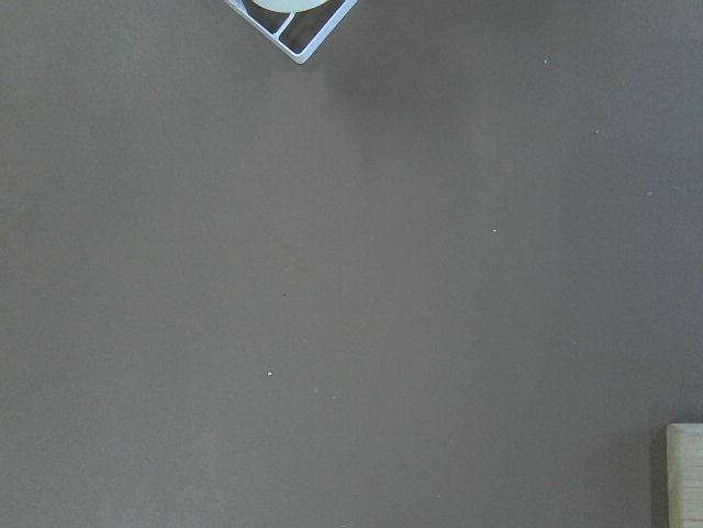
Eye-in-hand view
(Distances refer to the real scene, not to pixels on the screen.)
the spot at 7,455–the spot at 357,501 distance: 28.7 centimetres
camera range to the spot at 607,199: 38.3 centimetres
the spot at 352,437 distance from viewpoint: 39.2 centimetres
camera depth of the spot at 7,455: 41.3 centimetres
